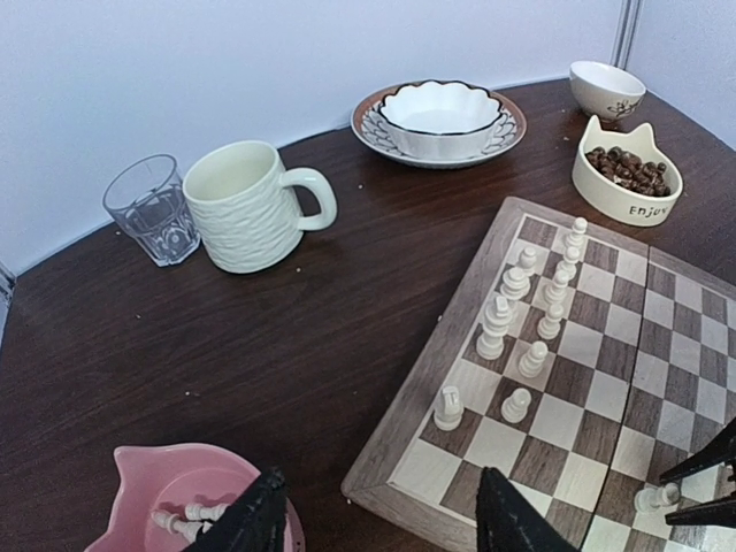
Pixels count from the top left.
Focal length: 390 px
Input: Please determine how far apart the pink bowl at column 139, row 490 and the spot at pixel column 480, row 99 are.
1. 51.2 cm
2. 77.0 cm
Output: 1. 51.2 cm
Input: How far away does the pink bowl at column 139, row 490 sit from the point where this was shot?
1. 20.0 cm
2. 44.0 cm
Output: 1. 20.0 cm
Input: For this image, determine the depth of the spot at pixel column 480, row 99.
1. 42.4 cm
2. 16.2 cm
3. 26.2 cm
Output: 1. 42.4 cm
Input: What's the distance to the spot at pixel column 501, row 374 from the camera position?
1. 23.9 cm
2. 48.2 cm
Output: 1. 23.9 cm
